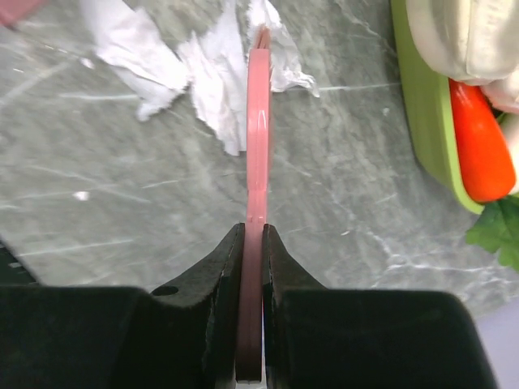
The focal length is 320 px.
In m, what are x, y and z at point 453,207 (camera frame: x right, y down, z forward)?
(0.233, 0.018, 0.392)

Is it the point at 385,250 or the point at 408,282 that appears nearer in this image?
the point at 385,250

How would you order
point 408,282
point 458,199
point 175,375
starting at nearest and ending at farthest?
1. point 175,375
2. point 458,199
3. point 408,282

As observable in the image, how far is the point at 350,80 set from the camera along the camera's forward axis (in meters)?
0.304

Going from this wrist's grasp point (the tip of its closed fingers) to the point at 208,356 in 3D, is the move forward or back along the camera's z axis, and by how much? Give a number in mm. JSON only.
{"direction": "back", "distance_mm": 91}

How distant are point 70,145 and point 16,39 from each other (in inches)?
3.12

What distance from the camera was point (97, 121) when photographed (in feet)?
0.837

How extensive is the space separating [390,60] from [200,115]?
0.629 ft

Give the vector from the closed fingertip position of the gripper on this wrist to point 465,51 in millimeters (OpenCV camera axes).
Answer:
(119, -99, 30)

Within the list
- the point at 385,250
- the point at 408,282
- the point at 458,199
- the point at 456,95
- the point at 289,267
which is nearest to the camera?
the point at 289,267

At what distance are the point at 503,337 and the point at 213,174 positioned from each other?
510mm

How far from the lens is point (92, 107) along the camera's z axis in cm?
25.1

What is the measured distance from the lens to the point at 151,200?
0.939ft

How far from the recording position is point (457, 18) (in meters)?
0.170

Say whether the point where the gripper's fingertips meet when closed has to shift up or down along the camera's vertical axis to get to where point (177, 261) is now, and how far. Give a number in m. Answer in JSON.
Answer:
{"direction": "down", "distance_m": 0.049}

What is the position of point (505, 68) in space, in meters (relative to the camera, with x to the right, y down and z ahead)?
(0.137, -0.071, 0.181)

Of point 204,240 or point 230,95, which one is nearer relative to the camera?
point 230,95

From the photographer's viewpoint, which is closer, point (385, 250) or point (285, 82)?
point (285, 82)

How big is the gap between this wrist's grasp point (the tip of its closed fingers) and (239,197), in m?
0.161

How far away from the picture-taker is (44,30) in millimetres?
228

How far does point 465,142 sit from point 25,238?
1.238 feet

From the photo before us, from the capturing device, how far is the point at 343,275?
0.375 m

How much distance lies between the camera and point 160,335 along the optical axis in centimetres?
3.3

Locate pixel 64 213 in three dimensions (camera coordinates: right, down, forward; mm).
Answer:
(-171, 17, 269)

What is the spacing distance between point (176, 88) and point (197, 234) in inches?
5.30

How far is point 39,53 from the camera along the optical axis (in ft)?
0.758

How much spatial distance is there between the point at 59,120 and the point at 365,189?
293 mm
